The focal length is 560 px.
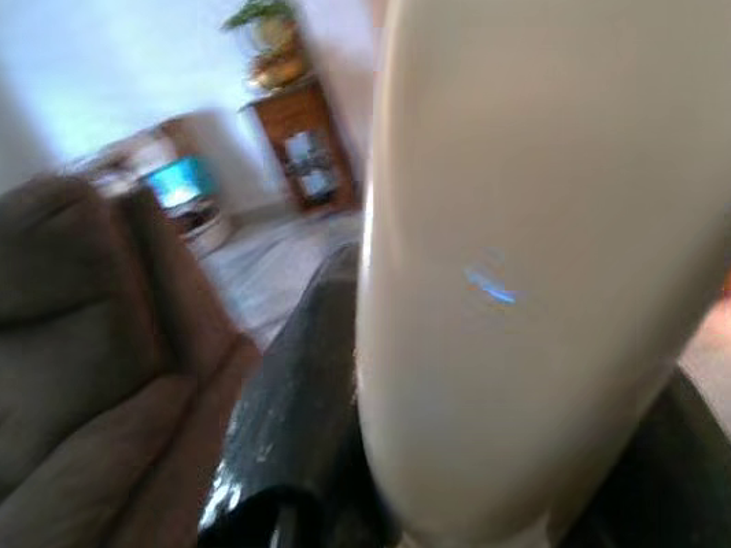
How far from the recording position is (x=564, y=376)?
63 mm

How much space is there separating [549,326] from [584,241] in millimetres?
10

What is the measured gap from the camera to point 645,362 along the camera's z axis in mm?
63

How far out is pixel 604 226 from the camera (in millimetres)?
56

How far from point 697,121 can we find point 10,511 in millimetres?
1022

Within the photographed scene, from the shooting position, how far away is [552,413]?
6.5cm

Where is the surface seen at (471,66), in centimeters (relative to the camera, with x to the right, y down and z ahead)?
(1.1, -2.1, 5.6)

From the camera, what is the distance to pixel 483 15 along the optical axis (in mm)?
55

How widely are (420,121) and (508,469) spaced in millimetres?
44

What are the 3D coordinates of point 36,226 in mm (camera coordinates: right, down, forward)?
(-520, -75, 884)

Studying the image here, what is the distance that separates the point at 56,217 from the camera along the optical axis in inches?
34.84

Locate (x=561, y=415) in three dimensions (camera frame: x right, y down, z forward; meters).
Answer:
(0.023, 0.017, 0.065)

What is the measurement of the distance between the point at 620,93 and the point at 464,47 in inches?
0.62

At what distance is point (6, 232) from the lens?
0.903 m

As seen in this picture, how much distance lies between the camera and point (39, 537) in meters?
0.786

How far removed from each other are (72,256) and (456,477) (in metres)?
0.948

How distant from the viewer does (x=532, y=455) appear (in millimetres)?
69
